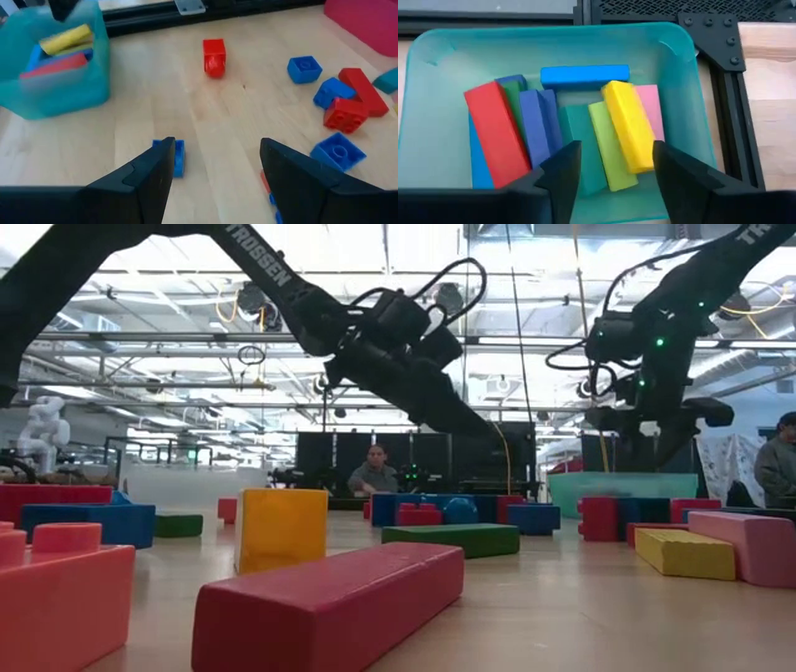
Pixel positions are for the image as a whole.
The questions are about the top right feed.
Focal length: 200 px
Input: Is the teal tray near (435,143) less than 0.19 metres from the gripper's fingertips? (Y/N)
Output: Y
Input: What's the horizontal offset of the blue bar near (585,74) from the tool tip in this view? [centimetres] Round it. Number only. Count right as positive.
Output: -2
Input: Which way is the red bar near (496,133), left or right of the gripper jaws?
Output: left
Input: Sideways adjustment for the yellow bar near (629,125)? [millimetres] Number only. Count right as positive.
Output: 14
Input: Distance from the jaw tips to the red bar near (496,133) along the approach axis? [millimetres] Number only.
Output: 29
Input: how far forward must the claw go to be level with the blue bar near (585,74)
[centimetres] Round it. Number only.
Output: 7
